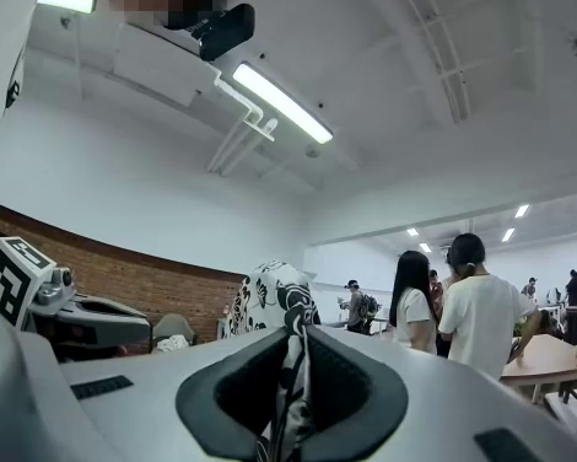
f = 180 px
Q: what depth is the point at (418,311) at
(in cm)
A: 81.6 cm.
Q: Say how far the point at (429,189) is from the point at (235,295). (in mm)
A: 3108 mm.
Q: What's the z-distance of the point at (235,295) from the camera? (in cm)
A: 266.9 cm.
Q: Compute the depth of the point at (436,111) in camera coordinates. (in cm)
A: 176.8 cm.
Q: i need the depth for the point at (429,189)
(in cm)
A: 197.3 cm.
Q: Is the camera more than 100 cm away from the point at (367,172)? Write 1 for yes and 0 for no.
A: 1
